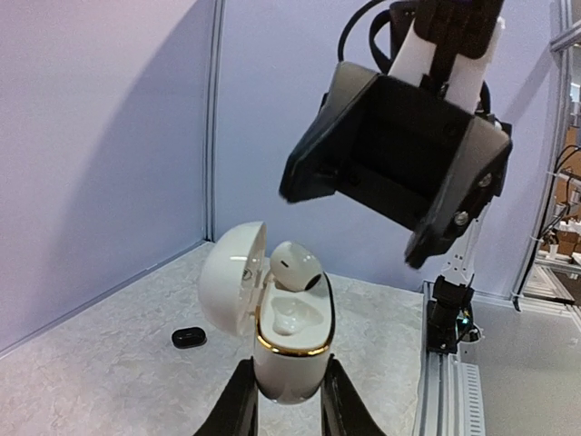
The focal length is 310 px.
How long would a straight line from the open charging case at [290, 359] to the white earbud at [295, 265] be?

32 mm

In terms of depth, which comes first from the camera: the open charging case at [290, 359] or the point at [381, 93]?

the open charging case at [290, 359]

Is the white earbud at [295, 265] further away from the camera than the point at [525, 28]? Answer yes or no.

no

